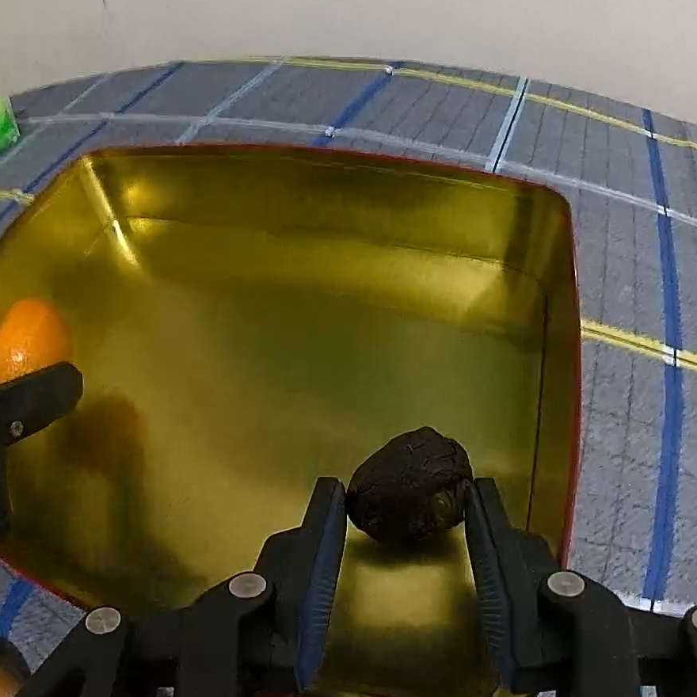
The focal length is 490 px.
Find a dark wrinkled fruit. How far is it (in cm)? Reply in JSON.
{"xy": [405, 493], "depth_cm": 11.4}
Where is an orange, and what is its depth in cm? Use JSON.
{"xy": [31, 336], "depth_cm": 12.9}
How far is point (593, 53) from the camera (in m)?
0.400
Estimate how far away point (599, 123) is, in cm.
30.7
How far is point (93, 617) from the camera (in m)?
0.063
